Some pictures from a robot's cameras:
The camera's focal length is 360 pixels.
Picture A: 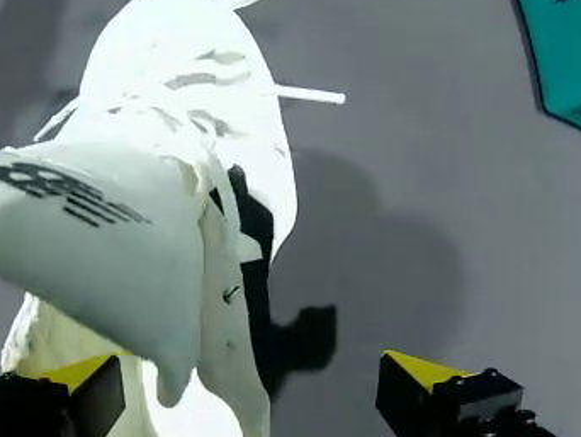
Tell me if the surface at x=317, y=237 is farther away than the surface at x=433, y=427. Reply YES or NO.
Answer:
YES
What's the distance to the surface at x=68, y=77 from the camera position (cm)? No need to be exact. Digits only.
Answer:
19
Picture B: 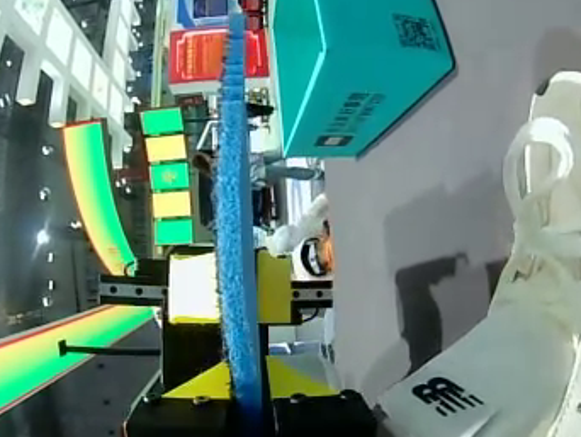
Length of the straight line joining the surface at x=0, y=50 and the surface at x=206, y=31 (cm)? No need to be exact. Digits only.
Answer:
411
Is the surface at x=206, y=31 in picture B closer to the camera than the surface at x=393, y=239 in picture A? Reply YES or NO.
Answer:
NO
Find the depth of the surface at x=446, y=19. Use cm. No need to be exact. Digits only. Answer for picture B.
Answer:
31
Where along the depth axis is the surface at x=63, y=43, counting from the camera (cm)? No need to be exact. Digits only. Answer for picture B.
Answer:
591
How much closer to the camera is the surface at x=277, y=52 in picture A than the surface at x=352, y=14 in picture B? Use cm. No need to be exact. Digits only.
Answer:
10
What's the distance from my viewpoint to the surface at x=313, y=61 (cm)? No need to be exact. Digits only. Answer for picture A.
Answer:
21
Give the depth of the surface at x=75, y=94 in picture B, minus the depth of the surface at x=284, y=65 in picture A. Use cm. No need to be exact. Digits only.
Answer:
634
